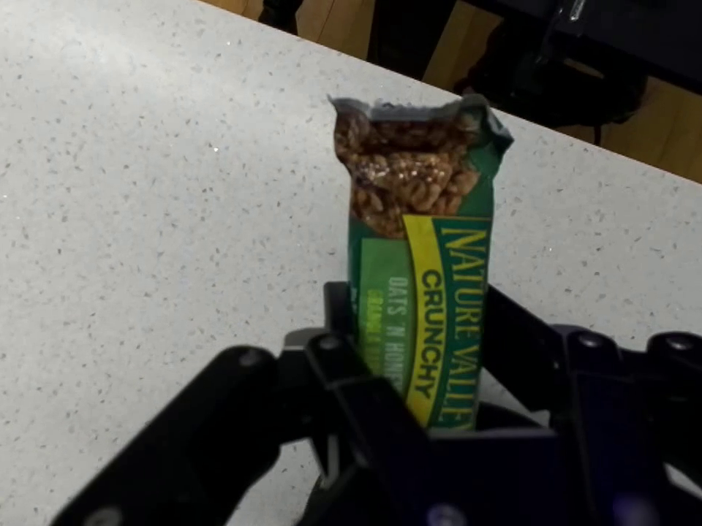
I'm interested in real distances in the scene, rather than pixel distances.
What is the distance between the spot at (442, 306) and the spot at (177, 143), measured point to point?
That's roughly 7.4 inches.
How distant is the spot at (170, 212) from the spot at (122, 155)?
approx 1.5 inches
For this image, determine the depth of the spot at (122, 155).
I'd say 10.6 inches.
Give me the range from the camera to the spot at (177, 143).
I'd say 10.7 inches.
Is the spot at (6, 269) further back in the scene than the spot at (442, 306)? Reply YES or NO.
YES
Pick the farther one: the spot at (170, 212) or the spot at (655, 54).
The spot at (655, 54), by depth.
